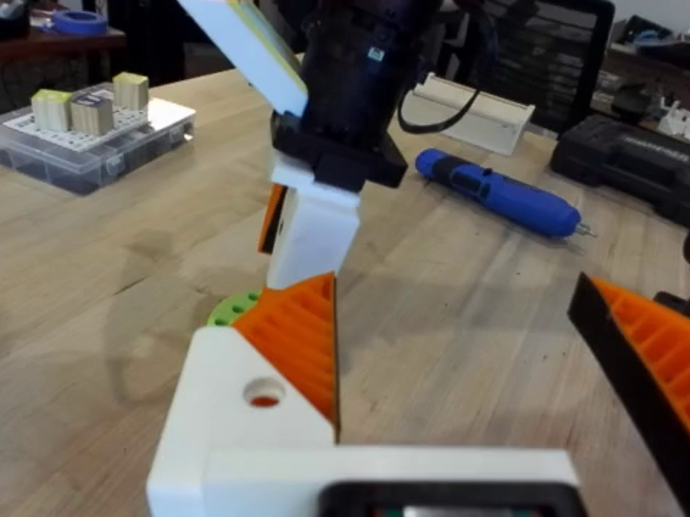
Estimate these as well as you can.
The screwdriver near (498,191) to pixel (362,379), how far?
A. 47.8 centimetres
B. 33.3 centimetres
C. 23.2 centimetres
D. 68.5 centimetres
B
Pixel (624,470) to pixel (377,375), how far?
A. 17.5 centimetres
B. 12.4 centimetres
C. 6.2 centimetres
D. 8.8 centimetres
A
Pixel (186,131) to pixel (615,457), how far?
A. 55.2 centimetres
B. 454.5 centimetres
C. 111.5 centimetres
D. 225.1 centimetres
A
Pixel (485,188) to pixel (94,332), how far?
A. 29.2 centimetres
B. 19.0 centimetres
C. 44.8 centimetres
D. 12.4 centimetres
C
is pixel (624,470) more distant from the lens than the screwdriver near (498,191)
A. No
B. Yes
A
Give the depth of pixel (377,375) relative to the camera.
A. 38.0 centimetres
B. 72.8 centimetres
A
